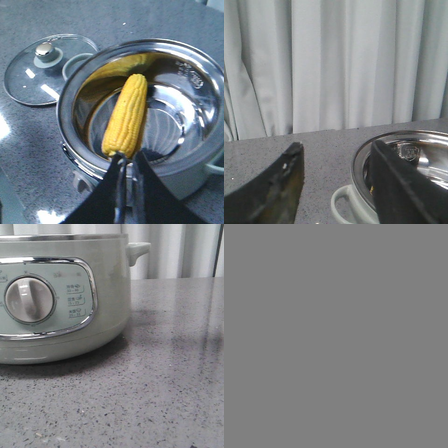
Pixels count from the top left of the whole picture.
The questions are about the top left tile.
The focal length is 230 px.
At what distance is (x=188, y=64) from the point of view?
1.173 feet

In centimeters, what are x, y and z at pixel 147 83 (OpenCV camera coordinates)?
(6.6, -5.3, 41.9)

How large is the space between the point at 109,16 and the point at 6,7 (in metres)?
0.381

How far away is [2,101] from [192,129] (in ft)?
1.383

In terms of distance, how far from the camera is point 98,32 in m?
0.643

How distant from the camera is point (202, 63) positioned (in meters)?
0.338

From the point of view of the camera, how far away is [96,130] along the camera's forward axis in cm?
40.7

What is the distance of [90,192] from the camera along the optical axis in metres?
0.345

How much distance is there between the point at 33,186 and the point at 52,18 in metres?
0.525

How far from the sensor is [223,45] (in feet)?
1.774

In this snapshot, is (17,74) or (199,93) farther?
(17,74)

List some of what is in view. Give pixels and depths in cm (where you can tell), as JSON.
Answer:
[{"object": "glass lid", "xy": [46, 68]}, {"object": "corn cob", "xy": [125, 115], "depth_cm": 34.8}, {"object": "speckled grey countertop", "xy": [17, 140], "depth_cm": 47.2}, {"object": "electric cooker", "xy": [148, 117], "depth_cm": 42.0}]

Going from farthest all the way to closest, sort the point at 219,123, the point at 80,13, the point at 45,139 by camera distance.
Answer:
the point at 80,13 > the point at 45,139 > the point at 219,123

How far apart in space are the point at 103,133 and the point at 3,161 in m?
0.201

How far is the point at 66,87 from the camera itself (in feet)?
1.166

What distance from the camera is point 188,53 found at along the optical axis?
1.159 ft

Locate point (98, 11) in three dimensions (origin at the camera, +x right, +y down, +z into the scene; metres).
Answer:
(-0.042, -0.308, 0.706)
